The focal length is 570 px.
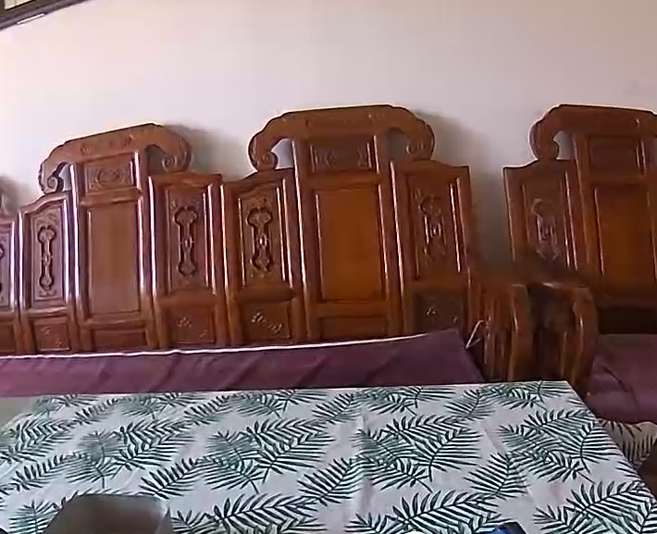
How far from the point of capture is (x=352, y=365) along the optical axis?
1348 mm

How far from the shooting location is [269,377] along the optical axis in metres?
1.306

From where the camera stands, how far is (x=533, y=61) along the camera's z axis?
154.1 cm

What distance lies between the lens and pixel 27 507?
0.596 m

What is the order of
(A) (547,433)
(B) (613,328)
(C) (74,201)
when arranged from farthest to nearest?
(C) (74,201) > (B) (613,328) > (A) (547,433)

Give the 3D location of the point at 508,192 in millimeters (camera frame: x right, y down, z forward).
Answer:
(507, -223, 1551)

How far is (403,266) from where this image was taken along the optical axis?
1.562 m

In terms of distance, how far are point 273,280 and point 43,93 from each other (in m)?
1.006

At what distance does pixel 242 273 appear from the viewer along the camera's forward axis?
5.262 feet

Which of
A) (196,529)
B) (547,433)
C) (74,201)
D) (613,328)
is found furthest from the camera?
(74,201)

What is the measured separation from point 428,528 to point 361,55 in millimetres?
1370

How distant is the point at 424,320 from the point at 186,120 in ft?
2.985

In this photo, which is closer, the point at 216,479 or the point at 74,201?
the point at 216,479

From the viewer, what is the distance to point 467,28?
1.547 metres

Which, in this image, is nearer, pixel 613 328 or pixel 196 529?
pixel 196 529

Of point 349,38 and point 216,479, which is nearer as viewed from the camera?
point 216,479

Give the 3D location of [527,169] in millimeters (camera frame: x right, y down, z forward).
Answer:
(566, -290, 1544)

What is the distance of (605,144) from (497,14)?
1.582 ft

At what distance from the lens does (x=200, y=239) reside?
1.625 metres

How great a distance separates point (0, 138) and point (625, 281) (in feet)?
6.657

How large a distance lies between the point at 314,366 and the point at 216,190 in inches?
24.16

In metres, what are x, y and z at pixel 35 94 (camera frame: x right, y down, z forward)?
(-0.945, -0.619, 1.678)

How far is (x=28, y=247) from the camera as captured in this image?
1685mm
